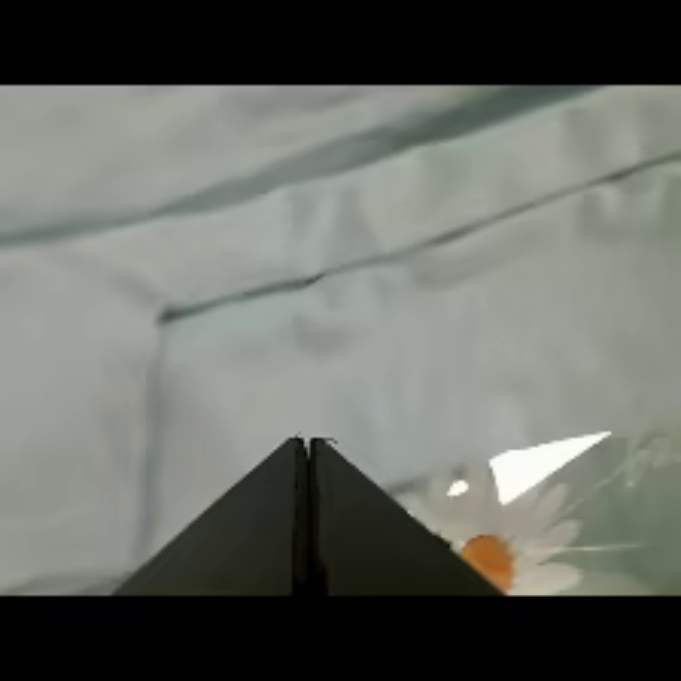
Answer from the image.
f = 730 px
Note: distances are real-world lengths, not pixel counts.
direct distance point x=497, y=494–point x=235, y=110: 20 centimetres
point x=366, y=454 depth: 30 centimetres
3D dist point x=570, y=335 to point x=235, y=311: 17 centimetres
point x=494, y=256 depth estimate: 32 centimetres
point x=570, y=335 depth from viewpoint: 34 centimetres
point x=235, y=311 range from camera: 27 centimetres
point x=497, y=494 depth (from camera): 33 centimetres
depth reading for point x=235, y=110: 26 centimetres
